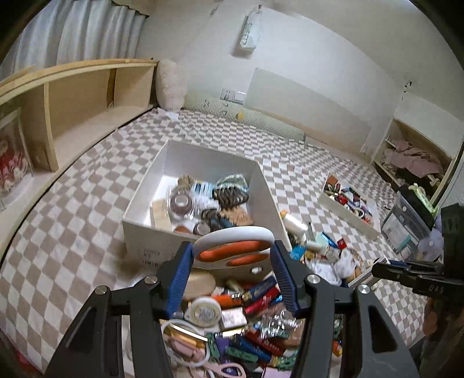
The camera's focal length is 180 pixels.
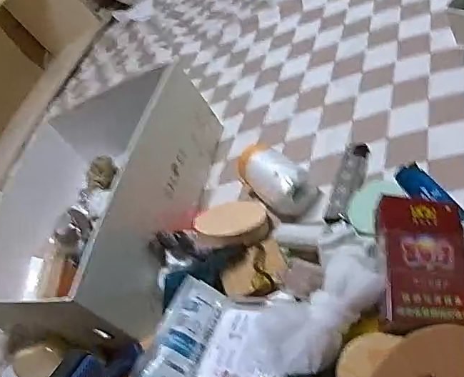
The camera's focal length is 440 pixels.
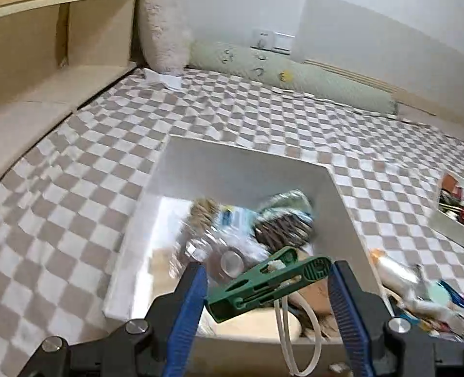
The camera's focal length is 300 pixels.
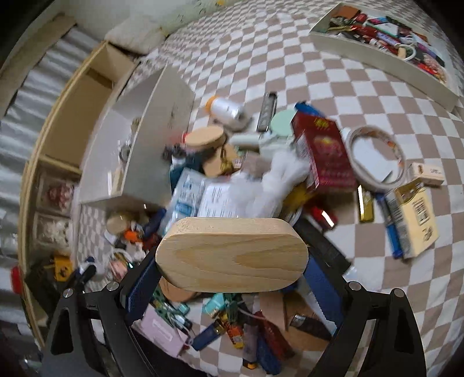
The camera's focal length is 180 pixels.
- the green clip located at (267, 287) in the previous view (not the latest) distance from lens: 11.9 cm
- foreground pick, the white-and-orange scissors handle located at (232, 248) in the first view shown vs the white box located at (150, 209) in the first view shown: the white-and-orange scissors handle
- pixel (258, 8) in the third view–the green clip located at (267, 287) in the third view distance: 120.6 cm
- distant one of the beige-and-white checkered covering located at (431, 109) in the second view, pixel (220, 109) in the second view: pixel (220, 109) in the second view
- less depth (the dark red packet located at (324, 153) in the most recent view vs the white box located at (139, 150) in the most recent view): the dark red packet
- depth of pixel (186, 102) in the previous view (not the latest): 80.8 cm
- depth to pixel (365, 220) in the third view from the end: 33.2 cm
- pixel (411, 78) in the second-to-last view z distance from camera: 112.5 cm
